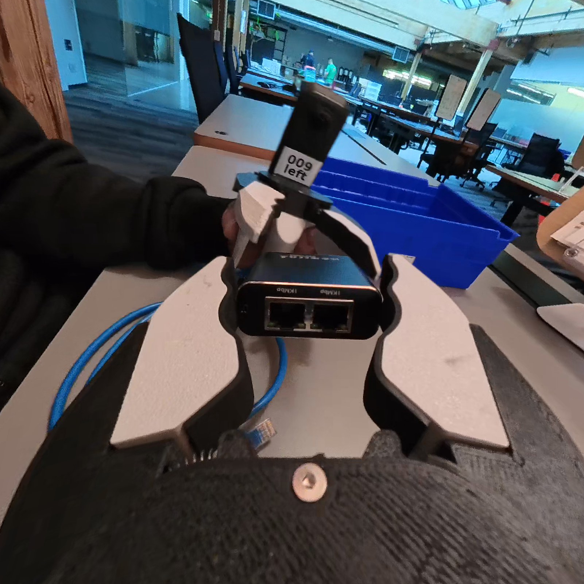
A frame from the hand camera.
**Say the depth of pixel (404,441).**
roughly 7.0 centimeters

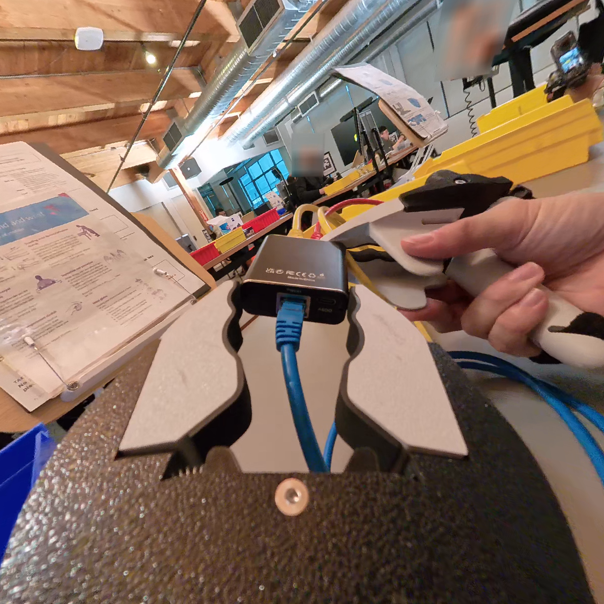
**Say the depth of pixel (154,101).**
roughly 384.4 centimeters

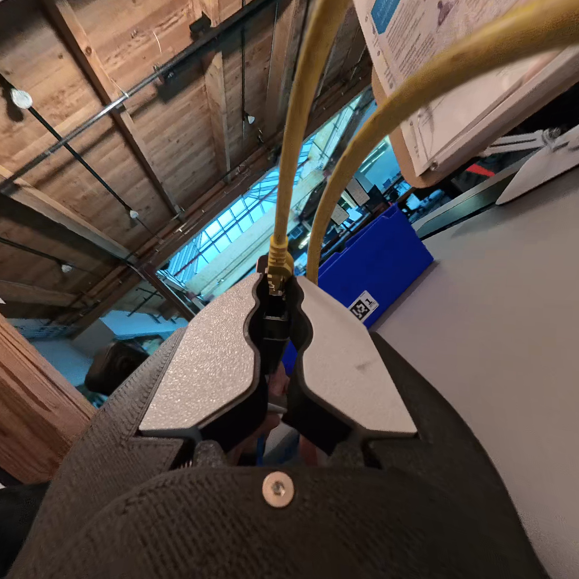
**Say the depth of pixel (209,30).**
roughly 280.7 centimeters

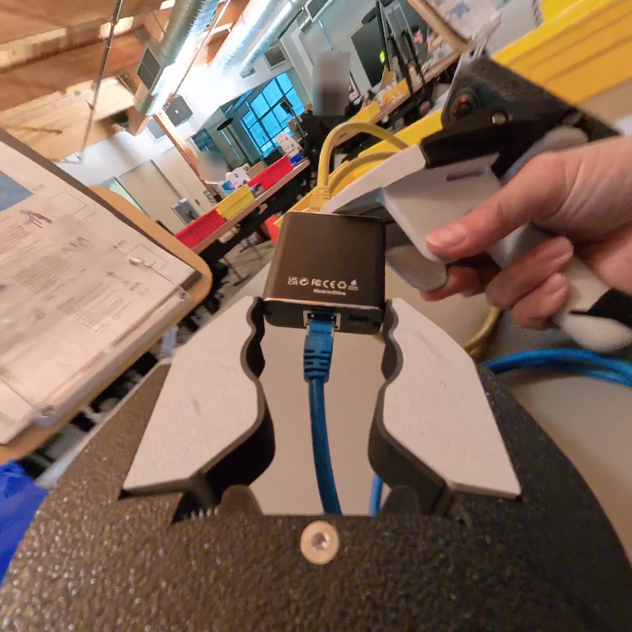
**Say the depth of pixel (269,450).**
roughly 7.7 centimeters

